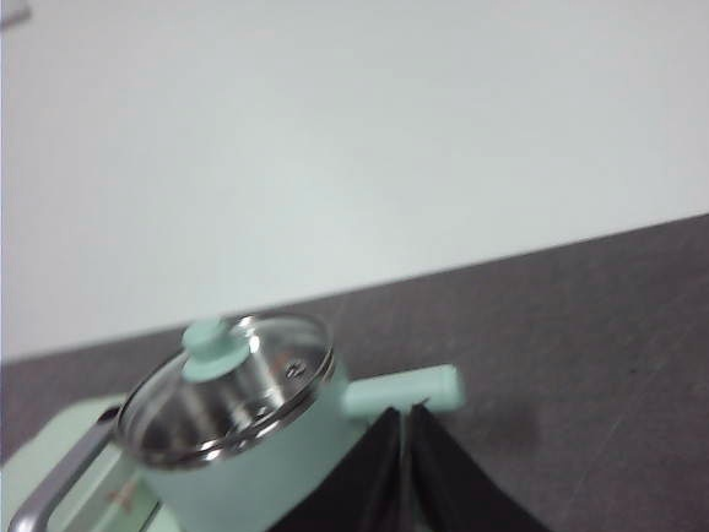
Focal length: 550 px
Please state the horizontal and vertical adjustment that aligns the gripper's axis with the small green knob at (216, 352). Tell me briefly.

Shift 127 mm left and 103 mm down.

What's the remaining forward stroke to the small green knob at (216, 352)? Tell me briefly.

Roughly 234 mm ahead of the tips.

